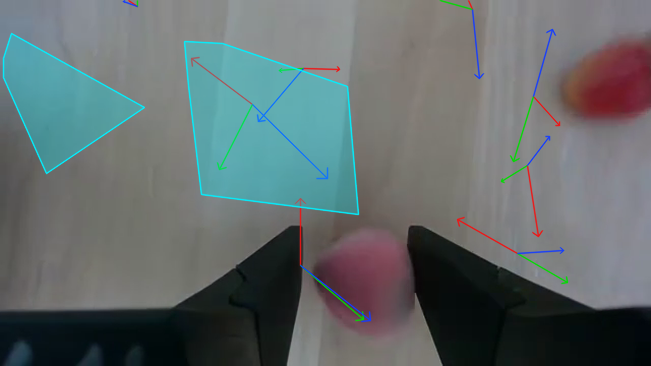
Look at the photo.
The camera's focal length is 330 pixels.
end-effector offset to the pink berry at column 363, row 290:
Right 0.001m, down 0.009m and back 0.013m
